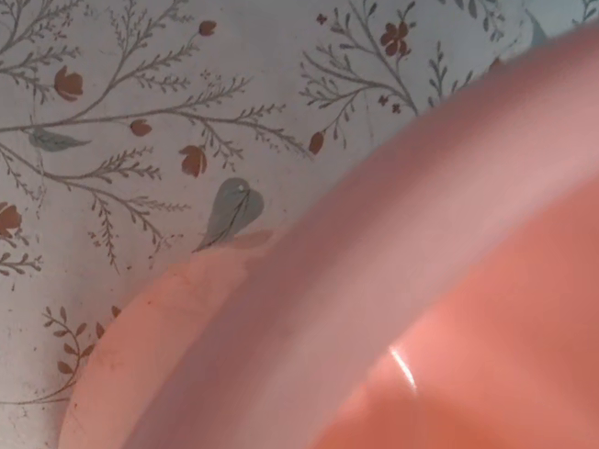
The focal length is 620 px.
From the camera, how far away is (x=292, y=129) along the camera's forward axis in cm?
27.2

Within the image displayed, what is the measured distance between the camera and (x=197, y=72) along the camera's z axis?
25.4cm

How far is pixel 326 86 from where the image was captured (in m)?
0.28

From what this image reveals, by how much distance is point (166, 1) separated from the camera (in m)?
0.25

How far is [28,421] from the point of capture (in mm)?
214

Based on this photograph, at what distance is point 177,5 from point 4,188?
9.3 cm

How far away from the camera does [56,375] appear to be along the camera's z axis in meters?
0.22

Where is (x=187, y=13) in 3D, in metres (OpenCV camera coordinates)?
(-0.045, -0.075, 0.254)

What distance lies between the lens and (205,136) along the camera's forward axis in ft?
0.84

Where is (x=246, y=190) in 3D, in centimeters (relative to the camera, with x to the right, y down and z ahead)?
(-2.3, -1.2, 26.2)

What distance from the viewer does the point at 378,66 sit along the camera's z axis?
11.46 inches

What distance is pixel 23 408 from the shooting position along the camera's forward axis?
21.4 centimetres

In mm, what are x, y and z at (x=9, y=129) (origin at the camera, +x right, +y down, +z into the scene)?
(-105, -36, 218)
